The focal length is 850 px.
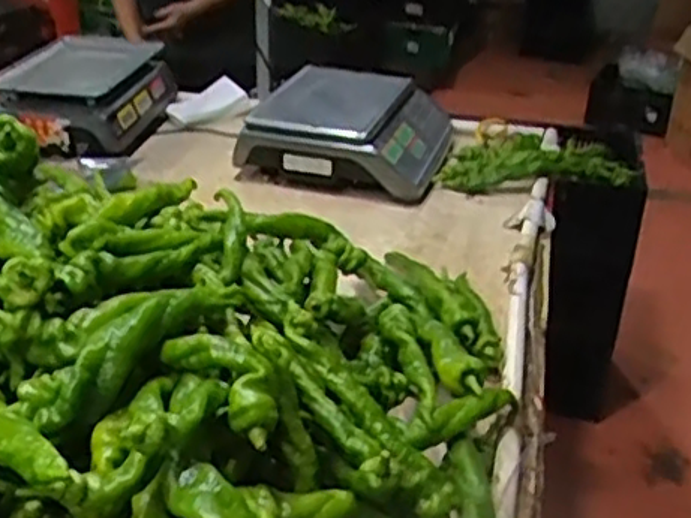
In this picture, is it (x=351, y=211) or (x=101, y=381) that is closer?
(x=101, y=381)

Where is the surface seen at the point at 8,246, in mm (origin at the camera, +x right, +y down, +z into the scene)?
(-323, -12, 798)

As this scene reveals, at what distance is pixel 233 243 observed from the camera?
3.006ft

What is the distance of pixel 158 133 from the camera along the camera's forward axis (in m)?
1.791

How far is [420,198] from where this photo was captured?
4.875 feet

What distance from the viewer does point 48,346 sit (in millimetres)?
702

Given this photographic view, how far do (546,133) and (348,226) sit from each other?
0.507 metres

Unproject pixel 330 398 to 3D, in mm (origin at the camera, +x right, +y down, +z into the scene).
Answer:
(-14, 132, 796)

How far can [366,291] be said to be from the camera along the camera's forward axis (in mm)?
1183

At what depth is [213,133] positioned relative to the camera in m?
1.764

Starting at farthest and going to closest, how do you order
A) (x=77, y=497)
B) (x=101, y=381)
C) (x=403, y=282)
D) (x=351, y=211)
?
1. (x=351, y=211)
2. (x=403, y=282)
3. (x=101, y=381)
4. (x=77, y=497)

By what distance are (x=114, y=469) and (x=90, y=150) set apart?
42.09 inches

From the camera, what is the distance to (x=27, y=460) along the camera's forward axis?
55.7cm

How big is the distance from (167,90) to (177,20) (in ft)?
3.277

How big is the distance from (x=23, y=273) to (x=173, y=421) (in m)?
0.191

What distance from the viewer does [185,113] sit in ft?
6.570

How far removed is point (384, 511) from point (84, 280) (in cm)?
33.3

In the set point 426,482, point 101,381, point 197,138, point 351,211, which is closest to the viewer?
point 101,381

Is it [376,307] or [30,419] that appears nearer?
[30,419]

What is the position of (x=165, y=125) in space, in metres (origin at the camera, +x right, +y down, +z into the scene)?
(-0.389, -0.290, 1.816)

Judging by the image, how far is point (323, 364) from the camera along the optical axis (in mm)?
815

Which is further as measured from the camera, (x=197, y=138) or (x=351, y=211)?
(x=197, y=138)

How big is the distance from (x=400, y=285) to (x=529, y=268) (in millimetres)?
242
